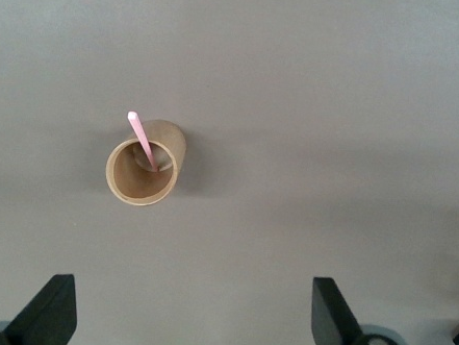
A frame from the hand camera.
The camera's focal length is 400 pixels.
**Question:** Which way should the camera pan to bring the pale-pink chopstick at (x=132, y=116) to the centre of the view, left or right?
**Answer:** left

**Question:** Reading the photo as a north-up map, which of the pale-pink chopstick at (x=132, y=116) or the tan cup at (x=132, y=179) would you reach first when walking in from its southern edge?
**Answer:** the tan cup

